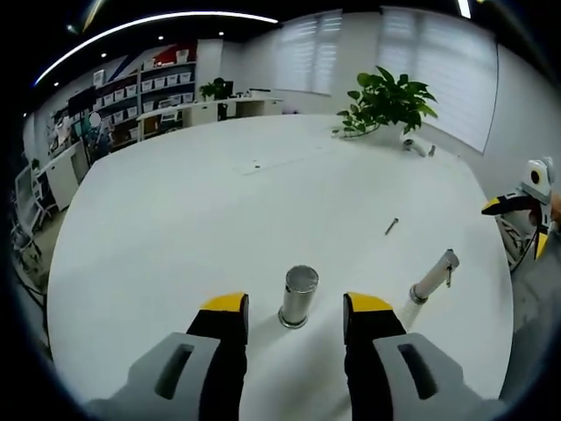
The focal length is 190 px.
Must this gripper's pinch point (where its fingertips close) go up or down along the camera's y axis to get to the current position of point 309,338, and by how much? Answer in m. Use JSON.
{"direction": "down", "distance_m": 0.044}

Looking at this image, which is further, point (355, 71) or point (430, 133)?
point (355, 71)

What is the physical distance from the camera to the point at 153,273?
15.1 cm

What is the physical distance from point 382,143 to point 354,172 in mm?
471

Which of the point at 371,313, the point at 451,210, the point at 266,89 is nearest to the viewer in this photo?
the point at 371,313

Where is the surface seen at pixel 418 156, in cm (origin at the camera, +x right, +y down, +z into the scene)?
(58.6, -27.0, 69.6)

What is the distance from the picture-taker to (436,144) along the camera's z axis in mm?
1667

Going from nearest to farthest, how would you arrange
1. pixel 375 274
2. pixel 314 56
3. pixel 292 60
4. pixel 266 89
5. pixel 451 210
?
pixel 375 274 → pixel 451 210 → pixel 314 56 → pixel 292 60 → pixel 266 89

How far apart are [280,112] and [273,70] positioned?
1.416 m

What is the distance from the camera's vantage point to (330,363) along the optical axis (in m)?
0.110

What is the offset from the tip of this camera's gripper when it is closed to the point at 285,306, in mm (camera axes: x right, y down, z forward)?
(-9, 6, 4)

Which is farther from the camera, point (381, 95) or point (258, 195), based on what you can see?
point (381, 95)

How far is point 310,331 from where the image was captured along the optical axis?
13.3 cm

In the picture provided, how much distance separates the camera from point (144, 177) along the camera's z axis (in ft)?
1.001

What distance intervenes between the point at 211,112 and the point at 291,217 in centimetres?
272.0

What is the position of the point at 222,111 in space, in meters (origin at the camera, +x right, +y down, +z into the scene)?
(-1.342, -1.938, 2.952)

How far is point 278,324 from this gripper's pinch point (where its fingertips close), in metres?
0.043

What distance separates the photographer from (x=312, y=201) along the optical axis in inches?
11.28

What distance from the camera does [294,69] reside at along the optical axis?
9.315 ft

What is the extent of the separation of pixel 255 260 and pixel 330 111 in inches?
125.27

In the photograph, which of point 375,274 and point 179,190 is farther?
point 179,190

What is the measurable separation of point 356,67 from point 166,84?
413.4 centimetres

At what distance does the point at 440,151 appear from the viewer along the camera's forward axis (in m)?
1.096

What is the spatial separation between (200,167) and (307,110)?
10.850 ft

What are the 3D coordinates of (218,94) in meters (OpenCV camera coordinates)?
(-1.255, -2.024, 2.478)

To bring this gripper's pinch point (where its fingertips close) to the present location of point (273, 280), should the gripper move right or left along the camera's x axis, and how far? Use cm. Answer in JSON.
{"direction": "left", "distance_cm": 2.2}

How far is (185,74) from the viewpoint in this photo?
299.1cm
